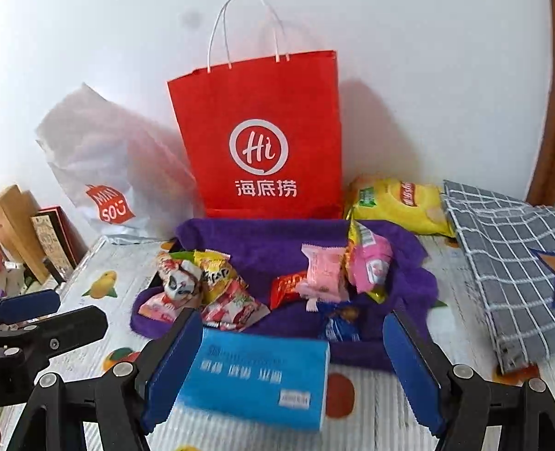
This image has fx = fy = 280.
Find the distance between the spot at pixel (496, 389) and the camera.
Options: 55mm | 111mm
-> 55mm
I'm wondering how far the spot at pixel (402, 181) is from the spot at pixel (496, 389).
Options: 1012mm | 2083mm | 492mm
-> 492mm
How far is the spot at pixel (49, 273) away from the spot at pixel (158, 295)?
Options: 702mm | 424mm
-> 702mm
